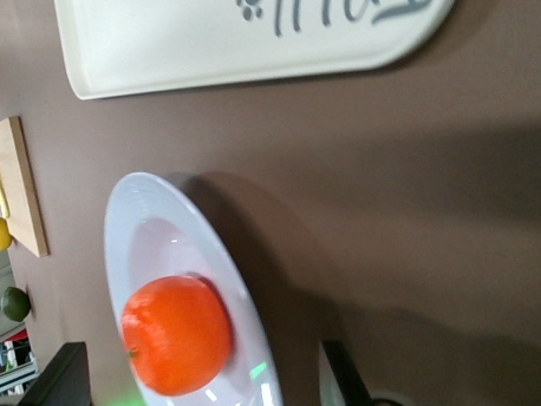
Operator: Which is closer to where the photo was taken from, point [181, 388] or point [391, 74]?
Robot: point [391, 74]
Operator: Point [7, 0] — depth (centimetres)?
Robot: 60.2cm
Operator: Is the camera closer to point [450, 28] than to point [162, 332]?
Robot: yes
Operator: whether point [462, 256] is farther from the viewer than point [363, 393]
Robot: yes
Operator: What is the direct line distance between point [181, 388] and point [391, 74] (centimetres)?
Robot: 21.4cm
